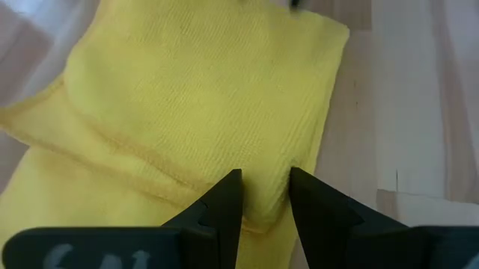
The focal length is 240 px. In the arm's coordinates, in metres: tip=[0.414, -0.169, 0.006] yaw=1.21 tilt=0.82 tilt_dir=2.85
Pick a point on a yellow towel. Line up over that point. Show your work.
Yellow towel: at (187, 98)
Going straight down, the gripper lands at: (264, 181)
Gap right in the image ≈ -0.041 m
Gap up in the image ≈ 0.049 m
Image right, in the arm's axes = (cos(yaw), sin(yaw)) = (cos(1.21), sin(1.21)) = (0.353, 0.936)
Image up, in the arm's axes = (-sin(yaw), cos(yaw)) = (-0.936, 0.353)
Move = gap right * image right + gap up * image up = -0.041 * (0.353, 0.936) + 0.049 * (-0.936, 0.353) = (-0.060, -0.021) m
Goal = tip + move = (0.414, -0.169) + (-0.060, -0.021) = (0.354, -0.190) m
Length of the move = sqrt((-0.060)^2 + (-0.021)^2) = 0.064 m
Lined up already (within 0.02 m)? 0.064 >= 0.02, so no
